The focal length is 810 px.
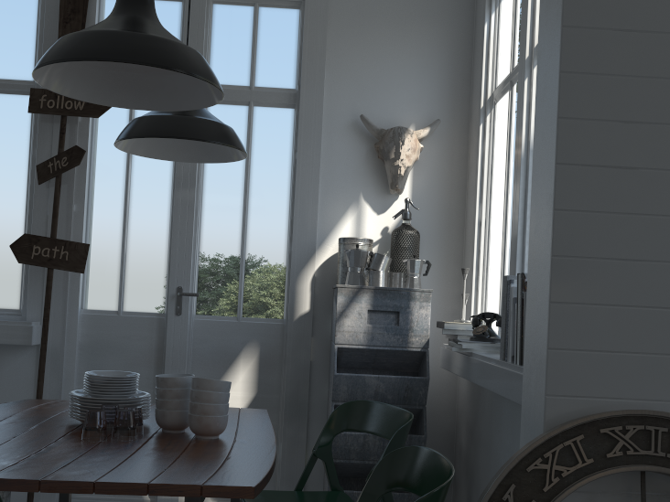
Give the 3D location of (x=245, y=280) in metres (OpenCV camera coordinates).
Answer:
(-0.54, 0.18, 4.95)

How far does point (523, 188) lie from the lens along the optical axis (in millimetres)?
3672

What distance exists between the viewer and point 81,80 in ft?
9.98

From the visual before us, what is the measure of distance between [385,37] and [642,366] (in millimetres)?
3035

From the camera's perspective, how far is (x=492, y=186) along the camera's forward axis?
15.0 feet

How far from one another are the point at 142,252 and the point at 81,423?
2.05 metres

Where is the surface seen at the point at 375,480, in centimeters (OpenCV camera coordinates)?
(13, 74, 258)

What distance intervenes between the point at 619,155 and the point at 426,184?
2380mm

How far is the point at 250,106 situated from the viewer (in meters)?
5.00

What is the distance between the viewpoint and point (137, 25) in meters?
2.72

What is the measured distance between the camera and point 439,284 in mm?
4935

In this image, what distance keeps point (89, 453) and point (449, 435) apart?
2.85 m

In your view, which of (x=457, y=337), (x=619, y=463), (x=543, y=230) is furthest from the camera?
(x=457, y=337)

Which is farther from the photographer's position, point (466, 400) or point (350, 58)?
point (350, 58)

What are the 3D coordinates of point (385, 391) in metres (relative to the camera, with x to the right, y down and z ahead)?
(0.26, 0.73, 4.20)

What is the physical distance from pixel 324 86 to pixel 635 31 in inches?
101

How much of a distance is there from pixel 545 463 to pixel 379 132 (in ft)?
9.14

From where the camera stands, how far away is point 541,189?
275 centimetres

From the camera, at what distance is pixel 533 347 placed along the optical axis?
273 cm

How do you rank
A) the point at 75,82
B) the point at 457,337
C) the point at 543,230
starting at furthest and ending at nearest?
the point at 457,337, the point at 75,82, the point at 543,230

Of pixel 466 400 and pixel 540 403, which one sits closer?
pixel 540 403

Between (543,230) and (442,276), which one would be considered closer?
(543,230)

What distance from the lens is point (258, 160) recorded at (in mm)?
5003
